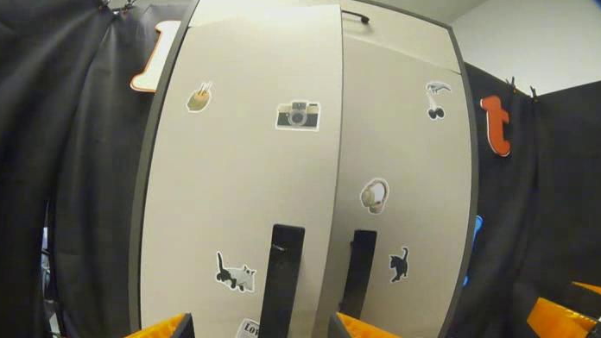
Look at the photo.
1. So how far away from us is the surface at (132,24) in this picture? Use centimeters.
70.0 cm
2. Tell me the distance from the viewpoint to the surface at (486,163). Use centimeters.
67.6 cm
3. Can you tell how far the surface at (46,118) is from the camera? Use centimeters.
45.2 cm
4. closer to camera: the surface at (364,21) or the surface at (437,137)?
The surface at (437,137)
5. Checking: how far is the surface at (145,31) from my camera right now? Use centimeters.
70.2 cm
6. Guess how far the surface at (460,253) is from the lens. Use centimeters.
33.8 cm
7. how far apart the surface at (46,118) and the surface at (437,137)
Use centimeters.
81.7 cm
